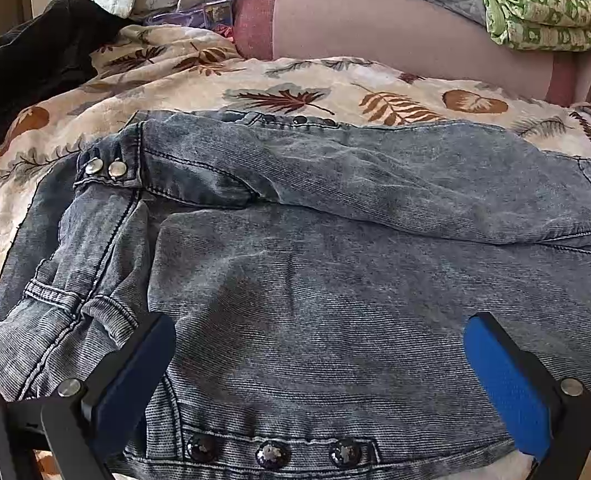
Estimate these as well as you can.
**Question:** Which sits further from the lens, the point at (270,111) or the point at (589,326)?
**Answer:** point at (270,111)

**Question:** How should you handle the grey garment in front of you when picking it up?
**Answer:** Pinch a loose fold of the fabric gently and lift slowly, without pulling on the buttons.

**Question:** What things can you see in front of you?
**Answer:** I can see a grey denim garment with metal buttons, a cream cloth with a leaf print, a pink padded surface, some black fabric and a folded green patterned cloth.

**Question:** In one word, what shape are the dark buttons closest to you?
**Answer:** Round

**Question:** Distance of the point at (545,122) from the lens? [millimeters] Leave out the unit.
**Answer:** 423

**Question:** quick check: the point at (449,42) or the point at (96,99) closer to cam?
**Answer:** point at (96,99)

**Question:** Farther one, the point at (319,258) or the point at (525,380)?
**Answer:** point at (319,258)

